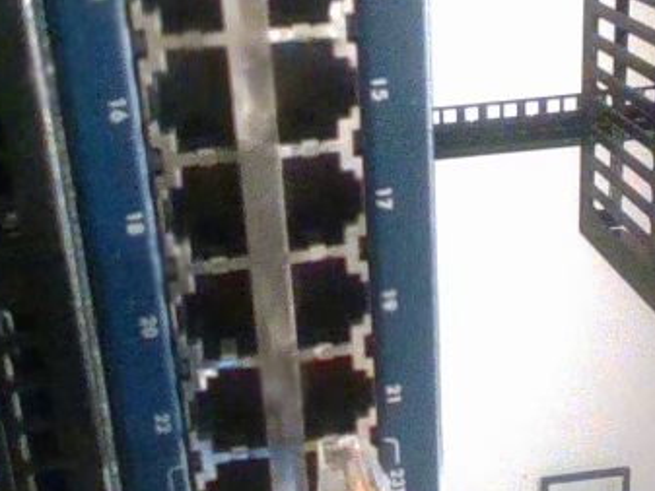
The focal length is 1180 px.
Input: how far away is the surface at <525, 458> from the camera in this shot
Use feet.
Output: Close to 15.3 ft.
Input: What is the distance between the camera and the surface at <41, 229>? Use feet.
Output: 0.5 ft.
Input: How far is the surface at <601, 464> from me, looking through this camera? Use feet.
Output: I'd say 15.5 ft.
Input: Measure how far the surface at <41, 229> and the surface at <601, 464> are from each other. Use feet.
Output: roughly 15.8 ft
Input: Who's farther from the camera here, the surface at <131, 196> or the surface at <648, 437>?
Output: The surface at <648, 437>.
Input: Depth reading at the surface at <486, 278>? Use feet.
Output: Somewhere near 13.8 ft.
